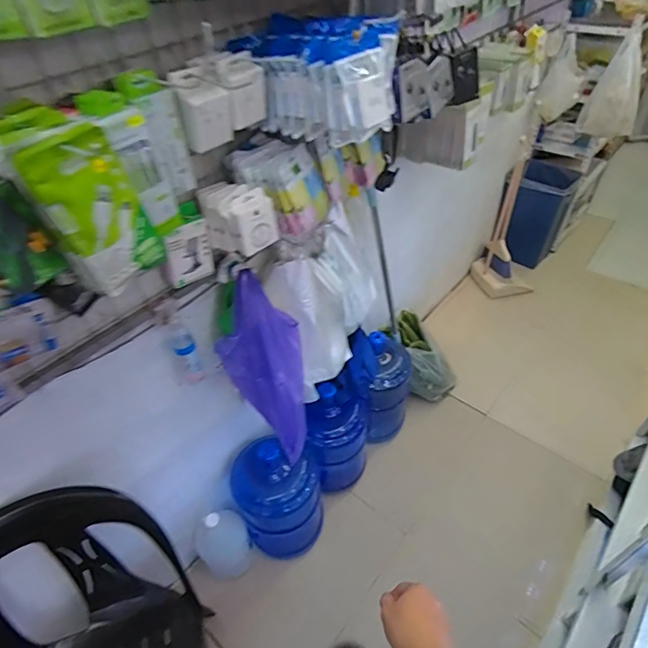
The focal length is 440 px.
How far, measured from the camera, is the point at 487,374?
6.195 ft

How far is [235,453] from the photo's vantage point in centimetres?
129.0

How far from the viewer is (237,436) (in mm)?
1266

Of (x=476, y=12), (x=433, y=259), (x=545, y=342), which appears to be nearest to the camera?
(x=476, y=12)

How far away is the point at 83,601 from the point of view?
3.153 feet

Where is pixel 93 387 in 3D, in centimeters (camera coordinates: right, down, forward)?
(-46.6, 12.8, 87.9)

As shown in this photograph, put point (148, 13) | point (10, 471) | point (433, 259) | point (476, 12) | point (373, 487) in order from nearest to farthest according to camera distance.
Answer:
point (148, 13)
point (10, 471)
point (476, 12)
point (373, 487)
point (433, 259)

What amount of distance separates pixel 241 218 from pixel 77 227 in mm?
303

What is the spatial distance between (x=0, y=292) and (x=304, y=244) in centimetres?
58.7

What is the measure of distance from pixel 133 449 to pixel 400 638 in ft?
2.408

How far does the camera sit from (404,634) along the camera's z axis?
1.670ft

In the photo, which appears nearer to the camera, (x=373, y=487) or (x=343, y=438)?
(x=343, y=438)

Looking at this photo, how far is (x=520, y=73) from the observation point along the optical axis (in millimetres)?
1368

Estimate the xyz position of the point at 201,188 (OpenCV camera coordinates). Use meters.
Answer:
(-0.227, -0.252, 0.808)

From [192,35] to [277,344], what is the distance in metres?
0.583

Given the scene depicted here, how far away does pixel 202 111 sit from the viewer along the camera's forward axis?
2.091 ft

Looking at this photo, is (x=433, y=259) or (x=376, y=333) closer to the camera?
(x=376, y=333)

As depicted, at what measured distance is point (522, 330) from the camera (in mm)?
2061

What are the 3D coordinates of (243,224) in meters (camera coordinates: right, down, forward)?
(-0.141, -0.176, 0.765)

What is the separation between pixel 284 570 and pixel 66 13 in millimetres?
1423

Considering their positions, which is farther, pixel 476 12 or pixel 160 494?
pixel 476 12

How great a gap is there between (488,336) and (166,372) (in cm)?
154.8

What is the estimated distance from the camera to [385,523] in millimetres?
1472
